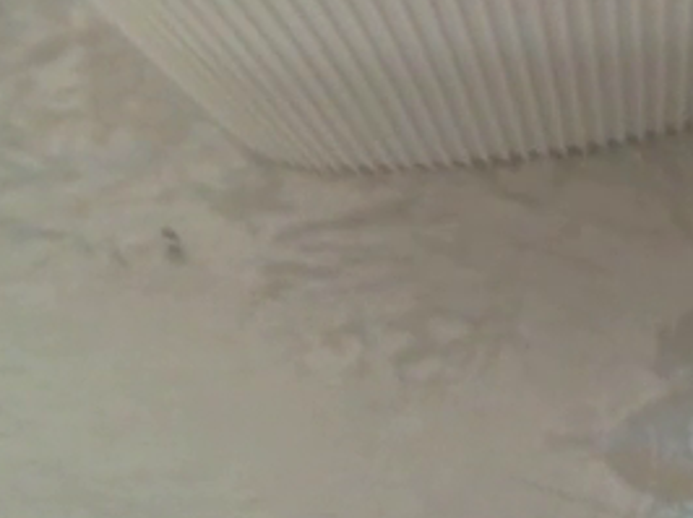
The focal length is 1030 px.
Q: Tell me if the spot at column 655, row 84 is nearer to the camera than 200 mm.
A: nope
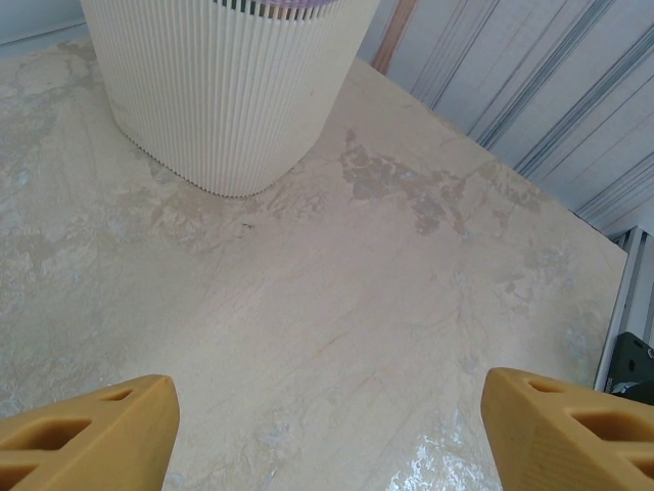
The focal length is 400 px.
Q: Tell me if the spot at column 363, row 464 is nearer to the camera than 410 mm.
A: yep
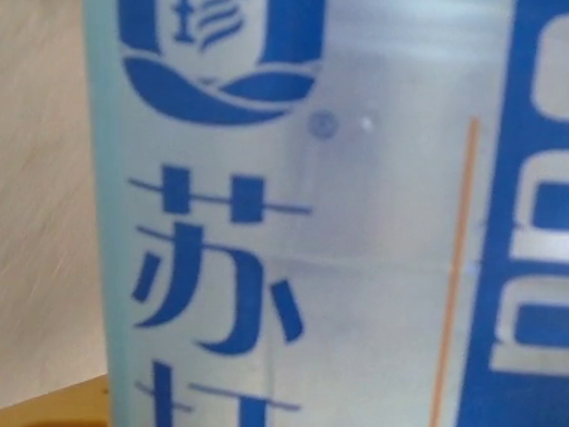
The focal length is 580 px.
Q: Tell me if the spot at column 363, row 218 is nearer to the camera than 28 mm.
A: nope
